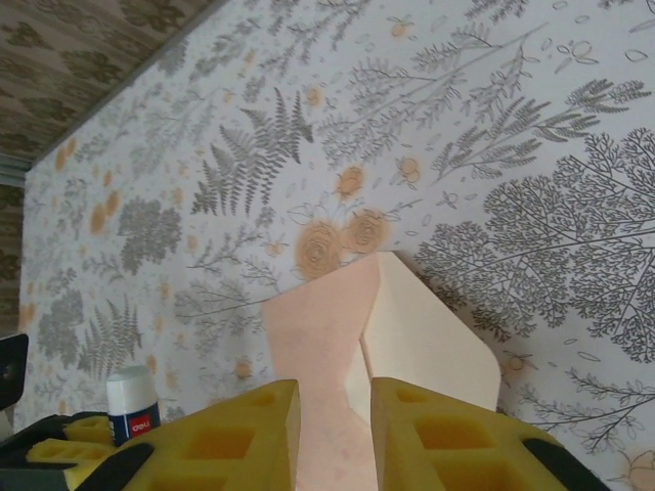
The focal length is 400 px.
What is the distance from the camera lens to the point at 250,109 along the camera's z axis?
1.163ft

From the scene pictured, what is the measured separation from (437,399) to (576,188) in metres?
0.17

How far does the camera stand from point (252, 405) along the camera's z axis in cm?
7.7

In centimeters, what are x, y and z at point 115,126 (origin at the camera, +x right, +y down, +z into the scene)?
(-27.8, -15.4, 51.2)

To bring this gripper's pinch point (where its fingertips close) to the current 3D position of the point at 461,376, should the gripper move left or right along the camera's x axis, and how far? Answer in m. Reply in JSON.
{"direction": "right", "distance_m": 0.068}

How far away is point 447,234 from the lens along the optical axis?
0.773 feet

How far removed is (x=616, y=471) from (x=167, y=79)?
0.50 metres

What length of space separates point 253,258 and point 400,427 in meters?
0.28

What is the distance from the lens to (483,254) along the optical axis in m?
0.22

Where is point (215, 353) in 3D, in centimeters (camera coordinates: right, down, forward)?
(-10.1, 9.5, 34.9)

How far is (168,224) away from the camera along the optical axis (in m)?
0.41

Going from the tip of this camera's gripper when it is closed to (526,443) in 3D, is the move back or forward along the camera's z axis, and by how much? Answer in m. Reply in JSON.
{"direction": "back", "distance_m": 0.031}

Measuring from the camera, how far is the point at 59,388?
0.53 meters

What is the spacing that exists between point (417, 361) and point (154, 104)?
407mm

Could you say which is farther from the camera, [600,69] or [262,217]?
[262,217]

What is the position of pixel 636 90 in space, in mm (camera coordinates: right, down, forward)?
(146, -74, 188)

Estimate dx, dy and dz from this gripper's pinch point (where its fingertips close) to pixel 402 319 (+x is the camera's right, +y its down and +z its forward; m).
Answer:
(0.043, 0.010, 0.153)

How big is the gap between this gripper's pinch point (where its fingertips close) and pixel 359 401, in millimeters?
177

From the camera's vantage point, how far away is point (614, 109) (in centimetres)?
19.2

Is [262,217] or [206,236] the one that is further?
[206,236]

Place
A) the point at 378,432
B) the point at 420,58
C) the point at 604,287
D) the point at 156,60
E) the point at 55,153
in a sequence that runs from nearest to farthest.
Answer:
the point at 378,432 → the point at 604,287 → the point at 420,58 → the point at 156,60 → the point at 55,153

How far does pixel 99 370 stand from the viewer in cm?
47.0

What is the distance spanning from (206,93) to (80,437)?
31.3 centimetres

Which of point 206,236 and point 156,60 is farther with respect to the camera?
point 156,60

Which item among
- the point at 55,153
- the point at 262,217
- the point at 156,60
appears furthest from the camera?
the point at 55,153

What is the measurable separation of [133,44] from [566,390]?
56.6 centimetres

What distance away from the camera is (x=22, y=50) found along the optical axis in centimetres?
48.6
